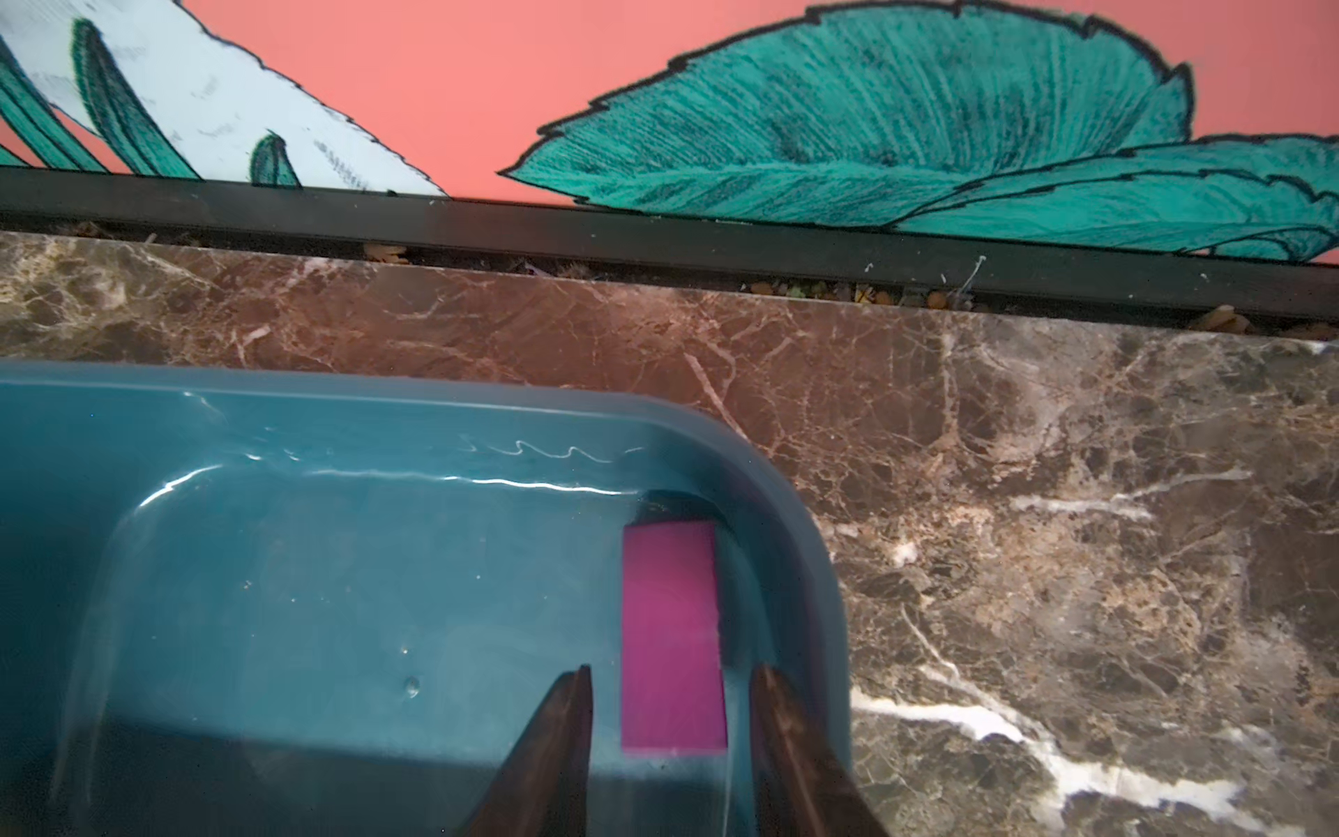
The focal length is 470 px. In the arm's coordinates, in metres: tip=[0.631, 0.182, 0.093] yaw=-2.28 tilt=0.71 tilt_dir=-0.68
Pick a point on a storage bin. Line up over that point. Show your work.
Storage bin: at (362, 406)
Where the gripper would land: (669, 650)
Offset right in the image ≈ -0.073 m
Offset up in the image ≈ 0.057 m
Image right, in the arm's axes = (cos(yaw), sin(yaw)) = (cos(-2.28), sin(-2.28)) = (-0.651, -0.759)
Image up, in the arm's axes = (-sin(yaw), cos(yaw)) = (0.759, -0.651)
Move = offset right · image right + offset up · image up = -0.073 · (-0.651, -0.759) + 0.057 · (0.759, -0.651) = (0.091, 0.018) m
Goal = tip + move = (0.631, 0.182) + (0.091, 0.018) = (0.722, 0.200) m
Distance to move = √(0.091² + 0.018²) = 0.093 m
Already lined up (within 0.02 m)? 0.093 ≥ 0.02, so no
